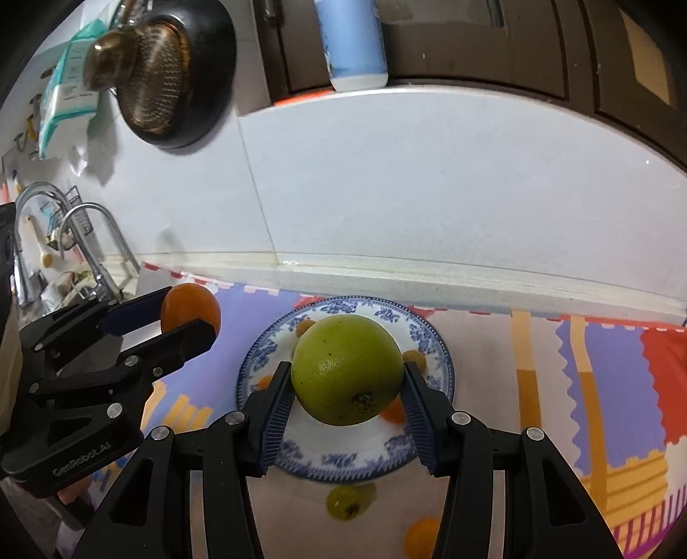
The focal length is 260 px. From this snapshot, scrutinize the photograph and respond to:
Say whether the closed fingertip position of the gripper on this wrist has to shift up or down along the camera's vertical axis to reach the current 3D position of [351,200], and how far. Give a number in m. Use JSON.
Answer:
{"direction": "up", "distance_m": 0.137}

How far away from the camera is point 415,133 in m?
0.200

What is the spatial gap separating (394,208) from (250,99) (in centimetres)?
21.6

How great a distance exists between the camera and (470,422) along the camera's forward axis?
0.229 ft

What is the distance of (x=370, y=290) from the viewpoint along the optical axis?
0.322 m

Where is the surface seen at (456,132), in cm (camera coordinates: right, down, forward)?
(9.6, -14.4, 18.7)

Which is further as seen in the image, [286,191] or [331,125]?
[286,191]

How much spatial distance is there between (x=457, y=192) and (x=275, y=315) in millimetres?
261

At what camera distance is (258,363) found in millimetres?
273

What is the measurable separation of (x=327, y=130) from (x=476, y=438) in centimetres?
26.1

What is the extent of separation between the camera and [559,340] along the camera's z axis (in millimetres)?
239

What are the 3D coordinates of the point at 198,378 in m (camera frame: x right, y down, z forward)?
(-0.182, 0.101, 0.274)

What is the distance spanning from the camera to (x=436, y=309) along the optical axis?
29.9cm

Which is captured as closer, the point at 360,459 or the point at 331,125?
the point at 360,459

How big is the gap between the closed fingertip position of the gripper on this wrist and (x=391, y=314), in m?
0.182

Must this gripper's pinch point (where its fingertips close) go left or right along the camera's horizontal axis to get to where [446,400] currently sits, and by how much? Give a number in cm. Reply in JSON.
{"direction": "right", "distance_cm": 3.4}

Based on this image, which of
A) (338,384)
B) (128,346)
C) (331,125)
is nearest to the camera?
(338,384)

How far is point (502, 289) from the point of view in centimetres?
26.4

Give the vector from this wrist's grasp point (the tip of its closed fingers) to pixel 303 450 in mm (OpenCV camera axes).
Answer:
(-39, 96, 69)

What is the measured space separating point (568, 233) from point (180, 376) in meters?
0.487

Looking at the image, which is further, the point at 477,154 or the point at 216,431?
the point at 477,154

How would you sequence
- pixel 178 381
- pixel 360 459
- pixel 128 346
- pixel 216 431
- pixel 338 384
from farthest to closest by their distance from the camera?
pixel 128 346 → pixel 178 381 → pixel 360 459 → pixel 338 384 → pixel 216 431

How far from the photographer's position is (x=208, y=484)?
4.5 centimetres

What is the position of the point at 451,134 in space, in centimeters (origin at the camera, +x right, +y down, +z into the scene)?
(9.2, -14.3, 19.0)

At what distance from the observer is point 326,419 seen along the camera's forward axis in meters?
0.098

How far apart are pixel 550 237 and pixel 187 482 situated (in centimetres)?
33.4

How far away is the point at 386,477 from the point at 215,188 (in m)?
0.377
